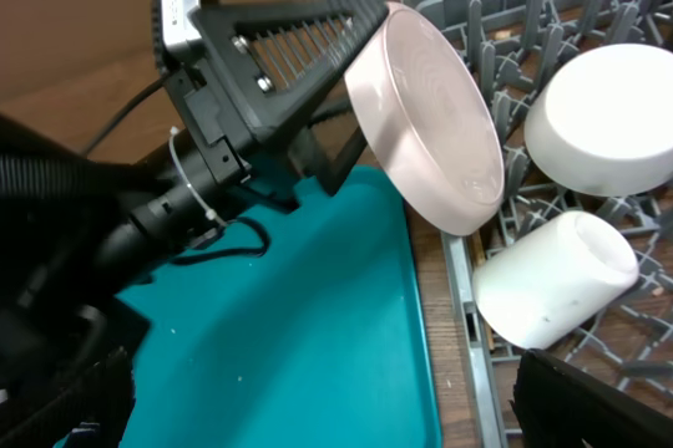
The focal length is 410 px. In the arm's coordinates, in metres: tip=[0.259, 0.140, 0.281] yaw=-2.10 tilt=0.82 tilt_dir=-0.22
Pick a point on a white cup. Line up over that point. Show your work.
White cup: pixel (557, 275)
Spot straight below the gripper: (423, 367)
Error right in the picture ~ 0.092 m
Error up in the picture ~ 0.054 m
Picture right, in the arm's axes = (cos(yaw), sin(yaw)) = (cos(-2.10), sin(-2.10)) = (-0.505, -0.863)
Picture up, in the arm's axes = (-sin(yaw), cos(yaw)) = (0.863, -0.505)
Move = error right * picture right + error up * picture up = 0.092 * (-0.505, -0.863) + 0.054 * (0.863, -0.505) = (0.000, -0.107) m
Goal = tip + move = (0.259, 0.140) + (0.000, -0.107) = (0.259, 0.033) m
Length of the move = sqrt(0.000**2 + (-0.107)**2) = 0.107 m
Lined up already (within 0.02 m)? 0.107 >= 0.02, so no
